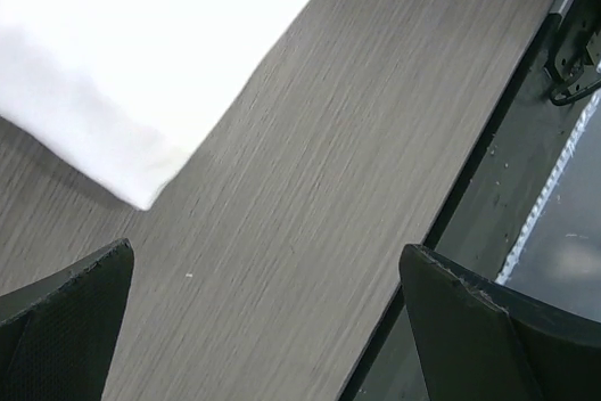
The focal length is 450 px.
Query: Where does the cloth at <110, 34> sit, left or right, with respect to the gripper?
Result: Left.
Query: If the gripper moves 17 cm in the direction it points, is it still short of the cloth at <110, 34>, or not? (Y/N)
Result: N.
